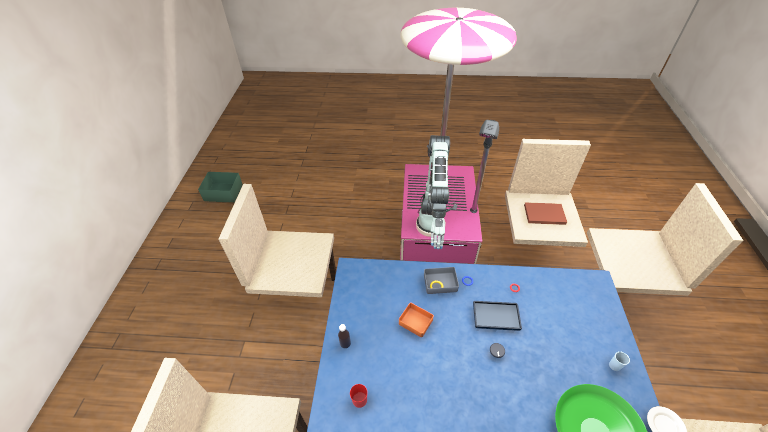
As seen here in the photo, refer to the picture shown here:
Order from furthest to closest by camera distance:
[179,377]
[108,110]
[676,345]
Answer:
1. [108,110]
2. [676,345]
3. [179,377]

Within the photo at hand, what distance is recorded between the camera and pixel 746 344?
107.20 inches

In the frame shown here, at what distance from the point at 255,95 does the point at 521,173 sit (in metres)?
3.539

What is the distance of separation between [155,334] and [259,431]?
1.364 metres

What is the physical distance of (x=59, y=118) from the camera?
256.1cm

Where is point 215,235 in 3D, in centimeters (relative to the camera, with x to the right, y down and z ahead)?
(-144.3, 16.7, 346.0)

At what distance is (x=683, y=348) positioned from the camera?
8.895 feet

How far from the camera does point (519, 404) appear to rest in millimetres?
1775

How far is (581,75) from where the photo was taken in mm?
5160

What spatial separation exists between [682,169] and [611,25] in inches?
76.16

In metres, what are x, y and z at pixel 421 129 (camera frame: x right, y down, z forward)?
(0.414, -0.956, 4.462)

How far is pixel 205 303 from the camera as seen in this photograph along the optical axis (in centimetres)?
300.7

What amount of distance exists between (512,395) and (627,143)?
3.501 m

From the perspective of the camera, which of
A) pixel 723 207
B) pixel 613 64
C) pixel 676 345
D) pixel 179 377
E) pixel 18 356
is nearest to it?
pixel 179 377

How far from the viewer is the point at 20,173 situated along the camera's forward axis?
2319 mm

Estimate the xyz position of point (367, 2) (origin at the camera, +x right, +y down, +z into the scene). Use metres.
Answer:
(-0.192, -2.485, 4.701)

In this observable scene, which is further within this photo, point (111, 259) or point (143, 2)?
point (143, 2)

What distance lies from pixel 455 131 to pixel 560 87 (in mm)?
1669

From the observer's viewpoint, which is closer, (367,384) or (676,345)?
(367,384)

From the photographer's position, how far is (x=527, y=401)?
178.3cm

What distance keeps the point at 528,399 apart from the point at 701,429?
904mm

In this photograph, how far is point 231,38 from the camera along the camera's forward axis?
4.904 metres

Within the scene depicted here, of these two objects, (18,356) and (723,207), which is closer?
(18,356)
